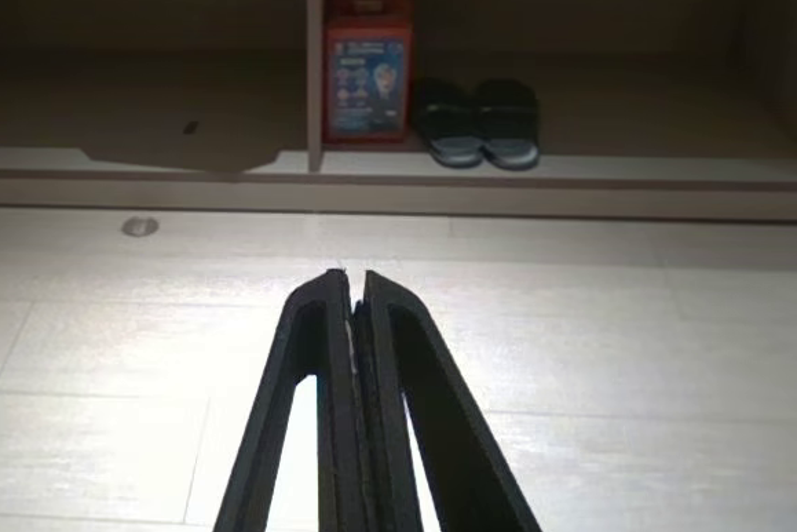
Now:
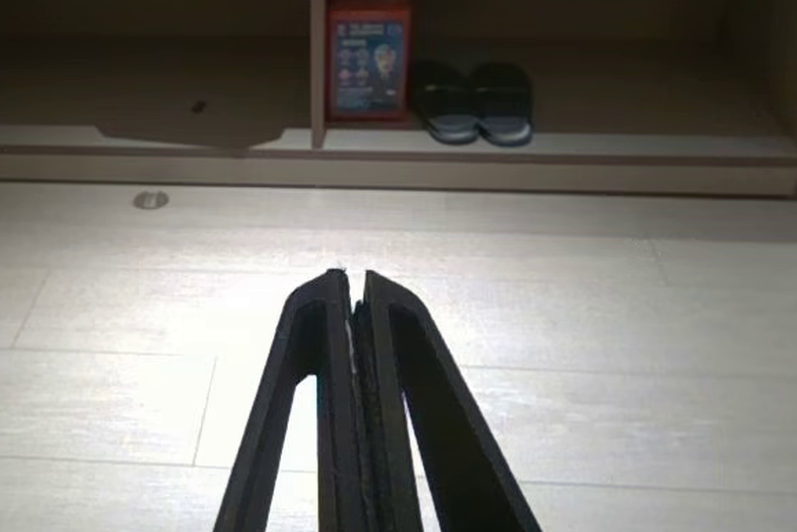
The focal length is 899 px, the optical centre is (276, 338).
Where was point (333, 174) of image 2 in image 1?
[332, 199]
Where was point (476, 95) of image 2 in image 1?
[481, 116]
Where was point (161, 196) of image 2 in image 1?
[151, 222]
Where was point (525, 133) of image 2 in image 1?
[531, 155]
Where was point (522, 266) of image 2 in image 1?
[530, 299]
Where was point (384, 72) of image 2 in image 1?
[384, 92]
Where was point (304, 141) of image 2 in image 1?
[301, 164]
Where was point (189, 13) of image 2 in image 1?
[180, 26]
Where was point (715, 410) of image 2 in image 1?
[737, 459]
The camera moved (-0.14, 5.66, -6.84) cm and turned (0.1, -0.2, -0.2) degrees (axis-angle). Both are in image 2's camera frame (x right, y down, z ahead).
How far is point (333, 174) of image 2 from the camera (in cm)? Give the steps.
Same point in image 1: (332, 199)
Lens distortion: small
With the camera's turn undone = (332, 199) rotated by (-0.1, 0.2, 0.2) degrees = (336, 201)
Parallax in y = 201 - 174 = 27 px
Pixels from centre = 201 - 338 = -137 px
Depth = (focal length × move down - pixels from centre × move ahead) / parallax = (899 × 5.66 - (-137) × (-6.84)) / 27 = (5088.34 - 937.08) / 27 = 4151.26 / 27 = 153.8 cm
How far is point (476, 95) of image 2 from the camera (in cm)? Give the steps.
Same point in image 1: (481, 116)
Lens distortion: small
With the camera's turn undone = (481, 116) rotated by (-0.1, 0.2, 0.2) degrees = (485, 118)
Parallax in y = 118 - 95 = 23 px
Pixels from centre = 118 - 338 = -220 px
Depth = (focal length × move down - pixels from centre × move ahead) / parallax = (899 × 5.66 - (-220) × (-6.84)) / 23 = (5088.34 - 1504.8) / 23 = 3583.54 / 23 = 155.8 cm
